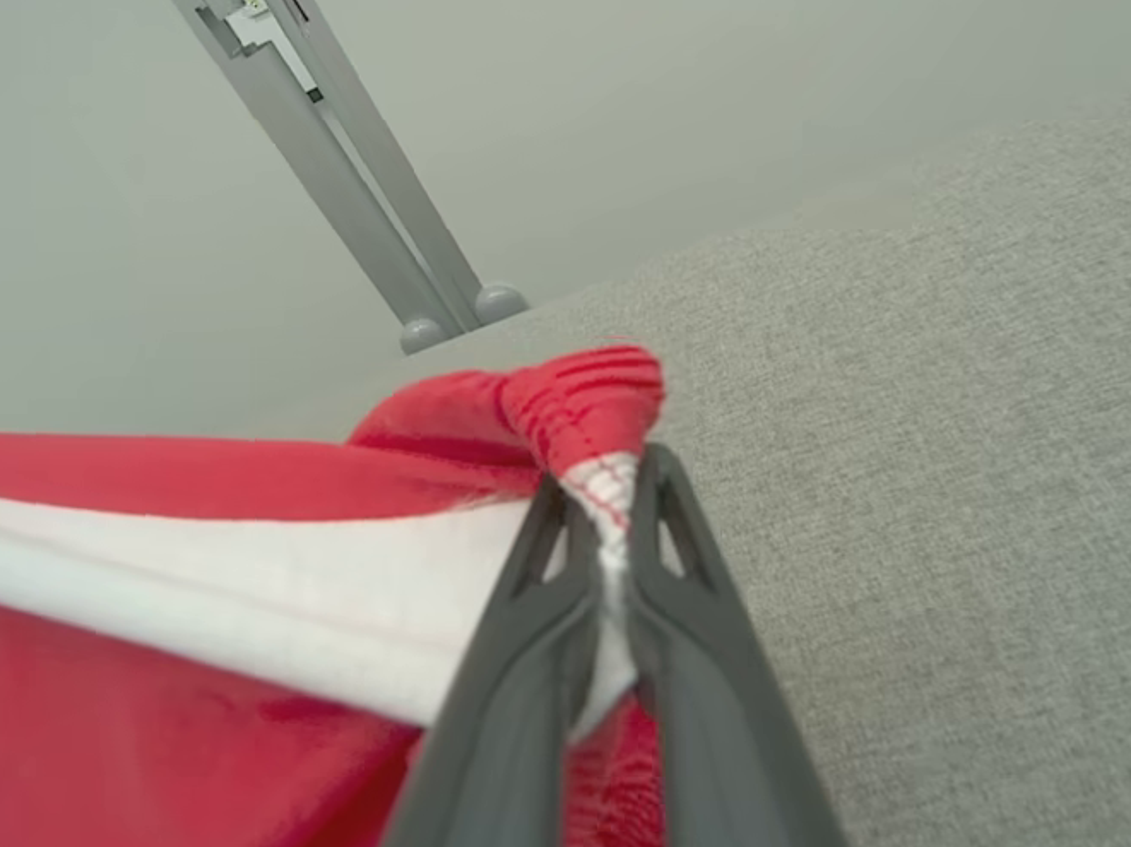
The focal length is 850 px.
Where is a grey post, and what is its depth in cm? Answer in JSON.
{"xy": [310, 117], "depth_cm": 58.4}
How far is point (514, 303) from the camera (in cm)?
66.7
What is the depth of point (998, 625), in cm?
16.4
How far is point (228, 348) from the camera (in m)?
0.695
